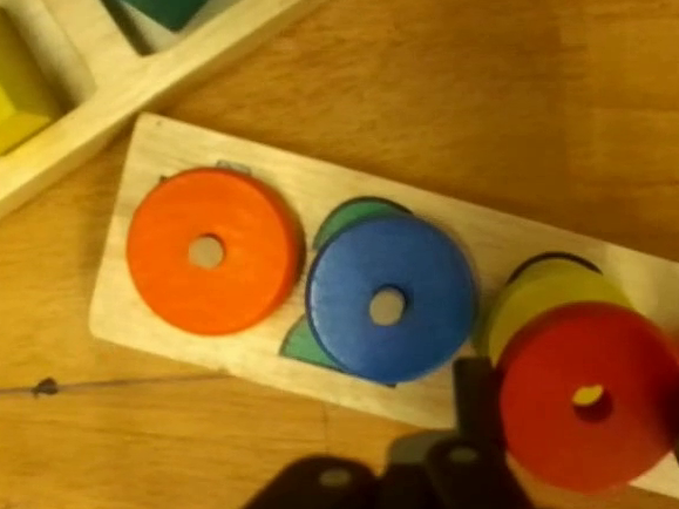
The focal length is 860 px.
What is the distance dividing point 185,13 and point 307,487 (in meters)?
0.13

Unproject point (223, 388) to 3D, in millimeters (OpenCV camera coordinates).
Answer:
(-28, 33, 215)

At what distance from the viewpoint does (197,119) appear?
0.21 metres

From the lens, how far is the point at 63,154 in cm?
20.6

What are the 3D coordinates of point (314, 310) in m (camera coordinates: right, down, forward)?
(-0.005, 0.013, 0.195)

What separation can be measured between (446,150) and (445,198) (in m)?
0.01

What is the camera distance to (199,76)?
209 millimetres

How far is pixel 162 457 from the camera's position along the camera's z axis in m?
0.22

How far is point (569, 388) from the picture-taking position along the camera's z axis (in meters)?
0.15

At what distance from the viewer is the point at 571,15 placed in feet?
0.67

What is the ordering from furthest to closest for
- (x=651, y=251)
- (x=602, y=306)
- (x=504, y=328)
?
1. (x=651, y=251)
2. (x=504, y=328)
3. (x=602, y=306)

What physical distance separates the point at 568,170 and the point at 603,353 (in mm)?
66

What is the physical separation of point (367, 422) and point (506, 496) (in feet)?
0.34

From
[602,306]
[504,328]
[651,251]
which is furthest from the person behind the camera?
[651,251]

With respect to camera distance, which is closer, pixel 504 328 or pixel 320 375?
pixel 504 328

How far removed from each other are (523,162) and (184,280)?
0.277 ft

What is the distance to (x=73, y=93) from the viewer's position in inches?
8.35

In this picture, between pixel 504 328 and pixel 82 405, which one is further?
pixel 82 405

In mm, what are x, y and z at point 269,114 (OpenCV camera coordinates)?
(-16, -34, 212)

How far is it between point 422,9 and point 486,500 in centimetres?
13.3

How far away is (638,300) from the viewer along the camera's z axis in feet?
0.66

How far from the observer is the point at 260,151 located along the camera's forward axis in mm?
207
